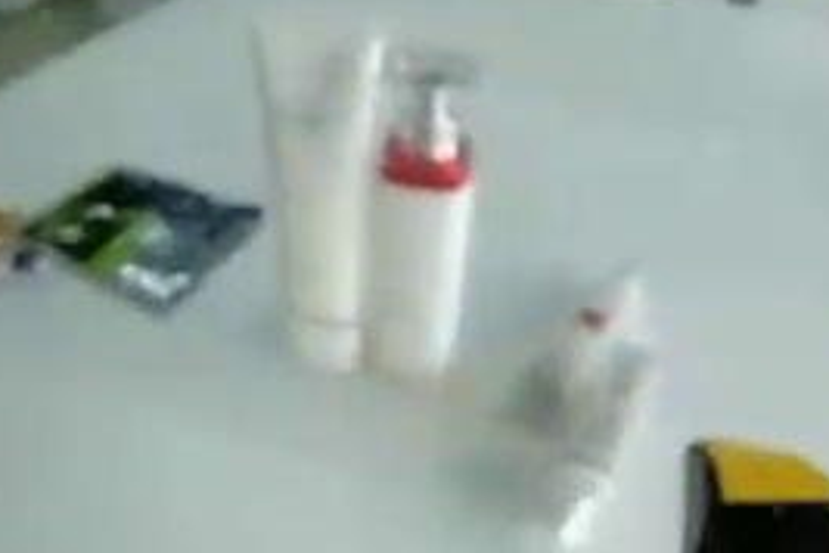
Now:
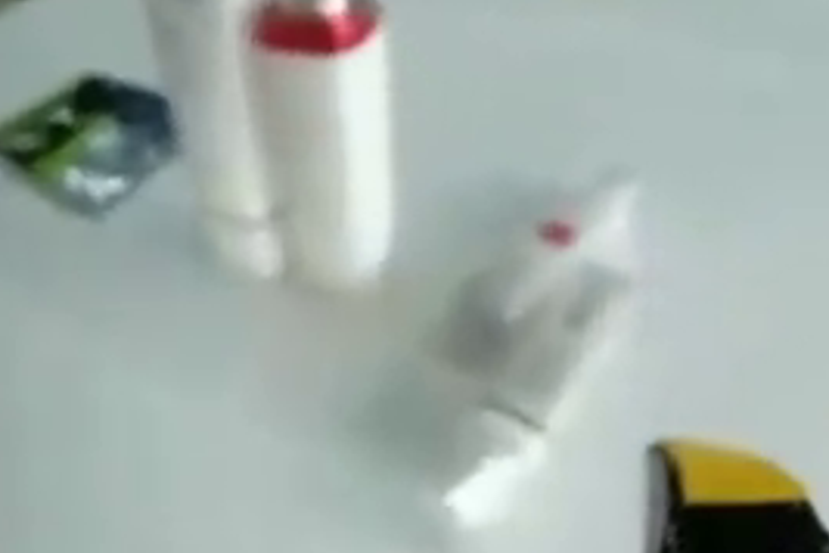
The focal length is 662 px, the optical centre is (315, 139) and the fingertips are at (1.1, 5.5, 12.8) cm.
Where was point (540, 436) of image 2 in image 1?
[611, 481]
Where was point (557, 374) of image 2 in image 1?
[613, 432]
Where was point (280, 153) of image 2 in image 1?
[382, 269]
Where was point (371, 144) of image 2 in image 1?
[455, 260]
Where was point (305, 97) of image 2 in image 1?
[414, 225]
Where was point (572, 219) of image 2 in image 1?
[601, 305]
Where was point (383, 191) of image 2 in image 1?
[455, 295]
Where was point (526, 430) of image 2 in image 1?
[602, 476]
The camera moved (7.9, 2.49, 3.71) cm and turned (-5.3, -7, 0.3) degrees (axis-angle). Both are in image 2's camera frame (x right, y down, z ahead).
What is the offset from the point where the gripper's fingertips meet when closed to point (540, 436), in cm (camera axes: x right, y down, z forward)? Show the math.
Match in image 1: (611, 481)
Lens distortion: too large to triangulate
Depth by eye ≈ 18.7 cm
Right of the camera ≈ 7.2 cm
Down from the camera ≈ 9.5 cm
Offset = (right, down, depth) - fingertips = (7.2, 9.5, 18.7) - (1.1, 5.5, 12.8) = (6.1, 4.0, 5.9) cm
Would closing now pinch that exact spot? no
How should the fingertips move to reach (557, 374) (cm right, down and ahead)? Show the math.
Match in image 1: (613, 432)
Lens distortion: too large to triangulate
Depth by eye ≈ 20.4 cm
Right of the camera ≈ 8.2 cm
Down from the camera ≈ 8.0 cm
Offset = (right, down, depth) - fingertips = (8.2, 8.0, 20.4) - (1.1, 5.5, 12.8) = (7.1, 2.5, 7.6) cm
Would closing now pinch that exact spot? no
